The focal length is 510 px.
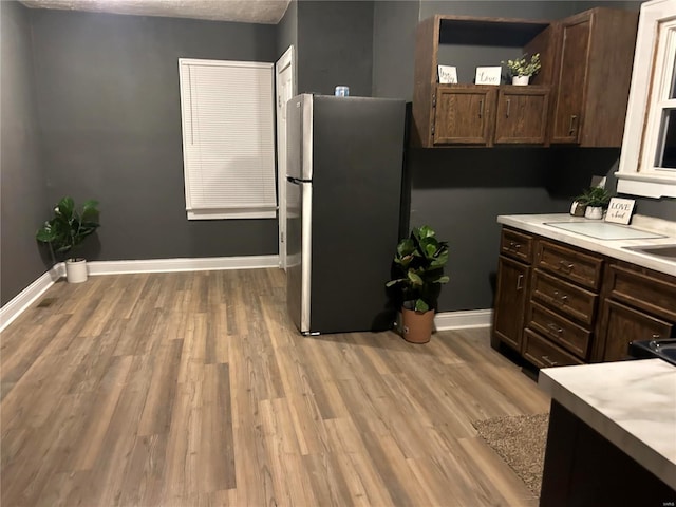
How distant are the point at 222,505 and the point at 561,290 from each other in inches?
79.2

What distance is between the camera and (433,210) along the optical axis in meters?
3.61

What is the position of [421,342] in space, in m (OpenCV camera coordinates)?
(0.59, 0.62, 3.54)

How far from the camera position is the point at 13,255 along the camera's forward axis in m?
4.05

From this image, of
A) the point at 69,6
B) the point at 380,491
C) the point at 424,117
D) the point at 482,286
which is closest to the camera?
the point at 380,491

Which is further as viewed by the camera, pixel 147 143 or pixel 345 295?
pixel 147 143

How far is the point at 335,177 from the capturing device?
3.44 m

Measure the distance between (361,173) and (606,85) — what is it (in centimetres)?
155

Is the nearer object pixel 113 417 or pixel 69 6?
pixel 113 417

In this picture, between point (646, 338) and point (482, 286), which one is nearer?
point (646, 338)

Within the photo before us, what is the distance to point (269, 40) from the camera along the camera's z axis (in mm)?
5082

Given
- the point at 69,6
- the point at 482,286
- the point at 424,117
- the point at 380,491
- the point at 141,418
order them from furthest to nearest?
the point at 69,6
the point at 482,286
the point at 424,117
the point at 141,418
the point at 380,491

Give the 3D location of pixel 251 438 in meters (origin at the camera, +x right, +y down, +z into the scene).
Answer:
(-0.41, 0.88, 2.40)

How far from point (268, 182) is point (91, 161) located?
174cm

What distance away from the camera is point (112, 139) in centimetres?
498

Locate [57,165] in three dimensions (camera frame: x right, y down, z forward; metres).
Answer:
(-2.72, -0.86, 4.91)

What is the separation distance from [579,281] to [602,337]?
302 millimetres

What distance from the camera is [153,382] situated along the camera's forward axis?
294 centimetres

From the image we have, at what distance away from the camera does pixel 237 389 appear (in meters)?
2.87

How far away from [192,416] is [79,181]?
3.37 m

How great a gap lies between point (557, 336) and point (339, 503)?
156 centimetres

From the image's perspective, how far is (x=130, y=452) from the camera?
2283 mm

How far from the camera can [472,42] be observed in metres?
3.38
